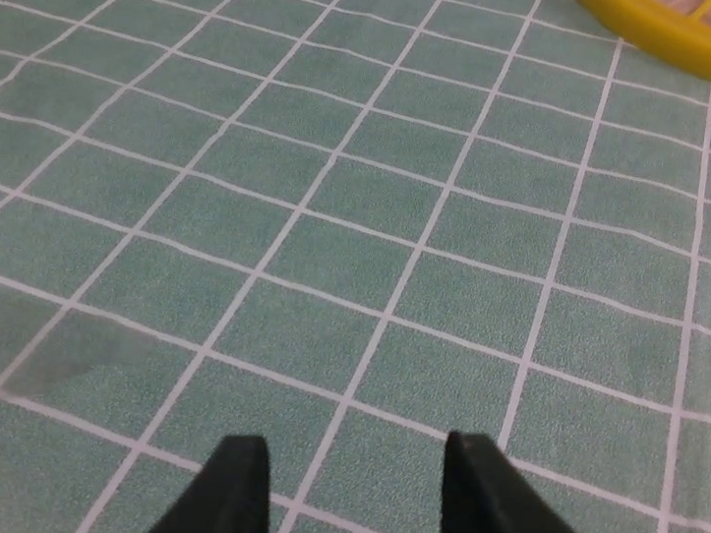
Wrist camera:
the spot at pixel <310, 67> z distance from camera = 403 millimetres.
depth of the spot at pixel <213, 342> = 274 millimetres.
closest between the spot at pixel <263, 326> and the spot at pixel <156, 174> = The spot at pixel <263, 326>.
the spot at pixel <248, 298> camera depth = 289 millimetres.
the spot at pixel <437, 239> range from camera = 324 millimetres.
measured depth of the spot at pixel <268, 254> = 307 millimetres.
est. distance the spot at pixel <263, 326> to the spot at pixel <213, 342> = 17 millimetres.
point-to-point distance the spot at pixel <437, 239>–the spot at pixel <268, 254> = 62 millimetres.
